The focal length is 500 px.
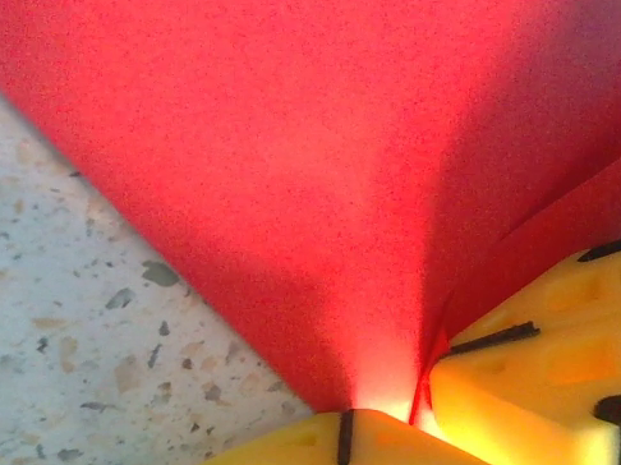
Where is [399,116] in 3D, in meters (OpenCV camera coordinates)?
(0.014, -0.018, 0.078)

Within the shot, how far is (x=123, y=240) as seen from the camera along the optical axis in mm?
64

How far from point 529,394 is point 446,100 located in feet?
0.157

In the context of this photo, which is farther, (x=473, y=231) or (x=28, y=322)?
(x=473, y=231)

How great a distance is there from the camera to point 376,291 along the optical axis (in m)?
0.084

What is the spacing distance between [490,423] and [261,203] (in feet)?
0.167

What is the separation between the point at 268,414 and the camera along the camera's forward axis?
8.3 cm

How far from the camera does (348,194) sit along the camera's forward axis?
3.02 inches

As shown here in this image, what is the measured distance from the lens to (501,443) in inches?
3.01

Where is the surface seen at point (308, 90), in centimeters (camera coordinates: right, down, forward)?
(0.0, -2.0, 7.0)

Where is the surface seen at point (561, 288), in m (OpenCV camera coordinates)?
(0.049, 0.011, 0.094)

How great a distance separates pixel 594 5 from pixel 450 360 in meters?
0.072

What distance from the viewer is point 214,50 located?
6.2 cm

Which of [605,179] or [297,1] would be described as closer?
[297,1]

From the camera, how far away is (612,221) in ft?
0.350

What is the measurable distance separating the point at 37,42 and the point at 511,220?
0.082 meters

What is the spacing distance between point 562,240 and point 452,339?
32 mm

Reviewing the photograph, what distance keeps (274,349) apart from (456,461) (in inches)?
1.24

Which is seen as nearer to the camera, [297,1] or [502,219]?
[297,1]

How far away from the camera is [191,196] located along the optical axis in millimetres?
66

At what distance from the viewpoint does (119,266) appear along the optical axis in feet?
0.212
